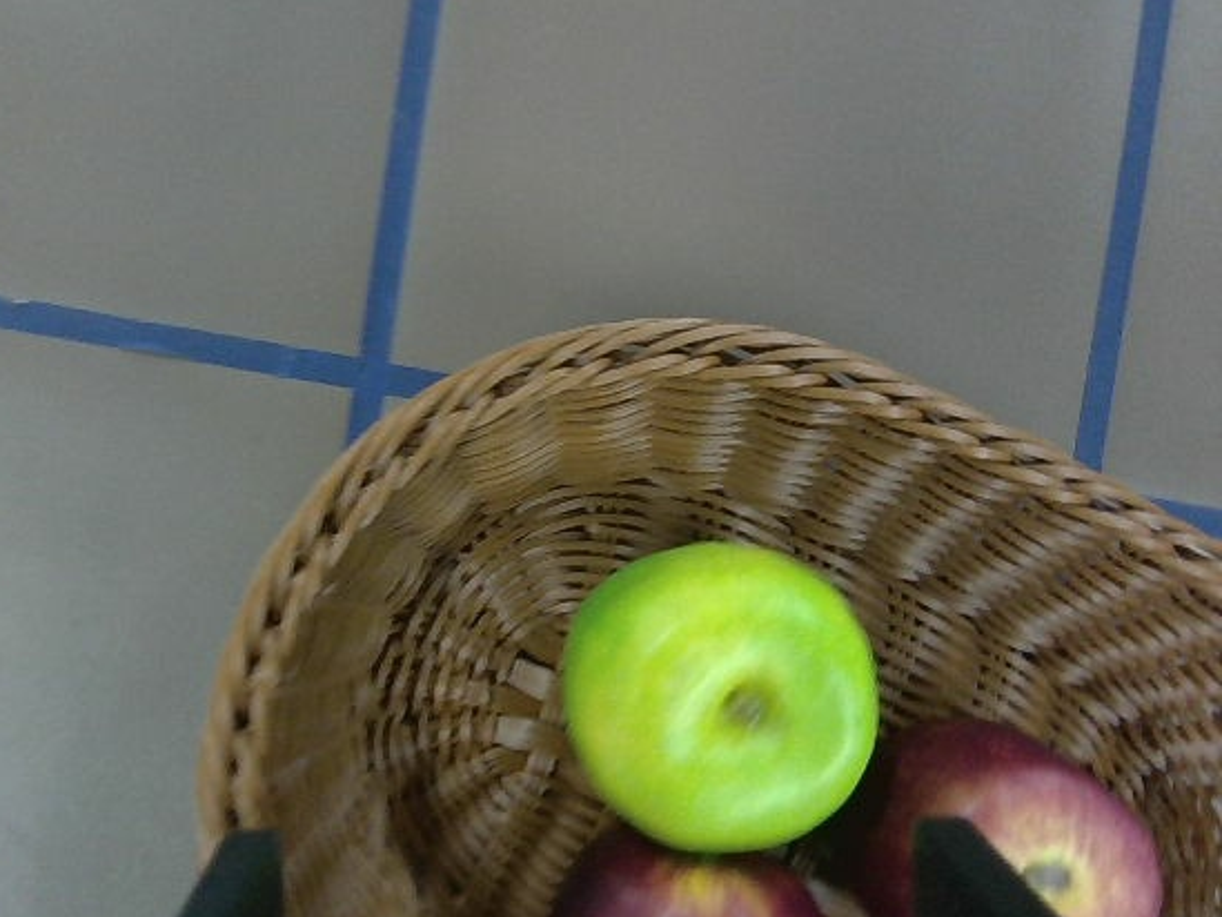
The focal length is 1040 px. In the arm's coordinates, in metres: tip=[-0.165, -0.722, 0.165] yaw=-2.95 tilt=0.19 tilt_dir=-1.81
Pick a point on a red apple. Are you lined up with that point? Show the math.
Red apple: at (1080, 846)
Spot straight below the gripper: (516, 697)
Offset right in the image ≈ 0.137 m
Offset up in the image ≈ -0.033 m
Image right, in the arm's axes = (cos(yaw), sin(yaw)) = (cos(-2.95), sin(-2.95)) = (-0.982, -0.190)
Image up, in the arm's axes = (-sin(yaw), cos(yaw)) = (0.190, -0.982)
Move = offset right × image right + offset up × image up = 0.137 × (-0.982, -0.190) + (-0.033) × (0.190, -0.982) = (-0.141, 0.006) m
New position = tip + move = (-0.165, -0.722) + (-0.141, 0.006) = (-0.306, -0.716) m
Length of the move = √((-0.141)² + 0.006²) = 0.141 m
Lined up (within 0.02 m)? 0.141 ≥ 0.02, so no
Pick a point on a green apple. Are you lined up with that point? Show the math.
Green apple: at (720, 664)
Spot straight below the gripper: (516, 697)
Offset right in the image ≈ 0.045 m
Offset up in the image ≈ 0.017 m
Image right, in the arm's axes = (cos(yaw), sin(yaw)) = (cos(-2.95), sin(-2.95)) = (-0.982, -0.190)
Image up, in the arm's axes = (-sin(yaw), cos(yaw)) = (0.190, -0.982)
Move = offset right × image right + offset up × image up = 0.045 × (-0.982, -0.190) + 0.017 × (0.190, -0.982) = (-0.041, -0.025) m
New position = tip + move = (-0.165, -0.722) + (-0.041, -0.025) = (-0.206, -0.747) m
Length of the move = √((-0.041)² + (-0.025)²) = 0.048 m
Lined up (within 0.02 m)? 0.048 ≥ 0.02, so no
